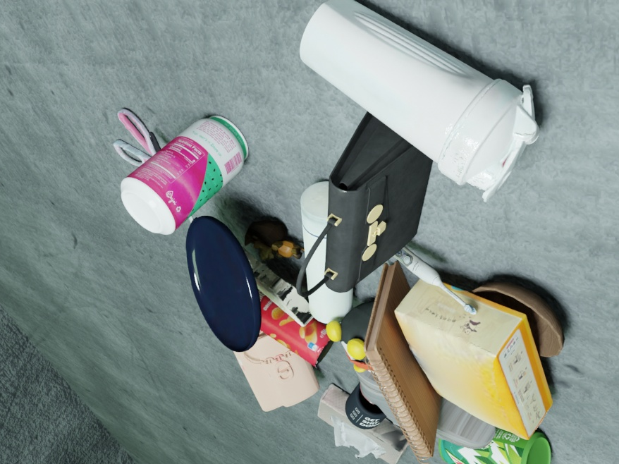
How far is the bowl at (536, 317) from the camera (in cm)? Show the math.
Edges: (484, 283), (559, 354)
Real size across the line of sight: about 11.7 cm
Size in the image = sqrt((559 - 484)^2 + (354 - 283)^2) = 103 px
Focal length: about 650 px
Distance = focal length * real size / size in the image = 650 * 11.7 / 103 = 73.8 cm
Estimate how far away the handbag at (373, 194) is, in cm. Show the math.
Edges: (381, 122), (334, 291)
Real size across the line of sight: about 18.4 cm
Size in the image = sqrt((381 - 334)^2 + (291 - 122)^2) = 175 px
Distance = focal length * real size / size in the image = 650 * 18.4 / 175 = 68.3 cm
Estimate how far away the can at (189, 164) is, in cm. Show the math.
Edges: (114, 147), (248, 147)
Real size across the line of sight: about 17.3 cm
Size in the image = 248 - 114 = 134 px
Distance = focal length * real size / size in the image = 650 * 17.3 / 134 = 83.9 cm
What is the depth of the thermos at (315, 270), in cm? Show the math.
Edges: (307, 187), (338, 319)
Real size across the line of sight: about 18.4 cm
Size in the image = sqrt((338 - 307)^2 + (319 - 187)^2) = 136 px
Distance = focal length * real size / size in the image = 650 * 18.4 / 136 = 87.9 cm
